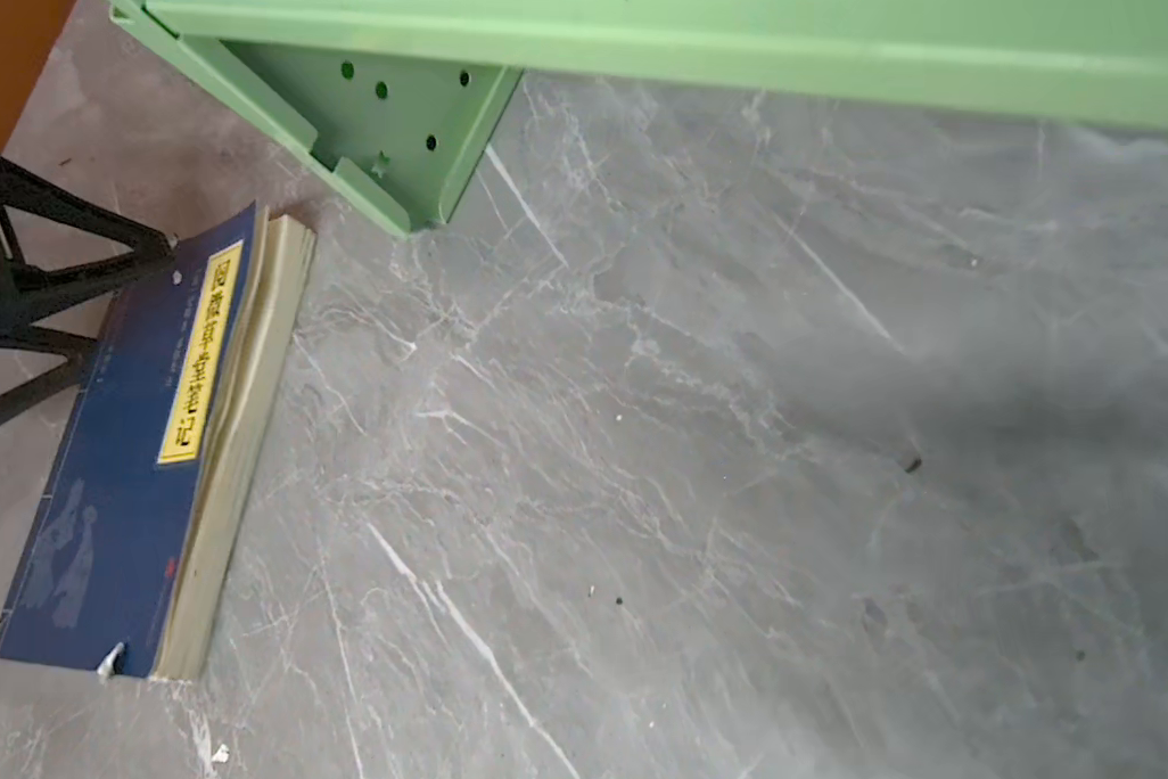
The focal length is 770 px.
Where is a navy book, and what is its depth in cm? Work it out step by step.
Pixel: (110, 530)
Opposite edges: (71, 666), (186, 241)
Span in pixels = √((186 - 71)² + (666 - 241)²) = 440 px
Physical span ≈ 18.4 cm
Distance from the camera = focal length × physical span / span in pixels = 770 × 18.4 / 440 = 32.2 cm
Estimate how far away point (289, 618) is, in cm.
28.2
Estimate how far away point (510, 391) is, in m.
0.274
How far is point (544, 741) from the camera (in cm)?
22.5
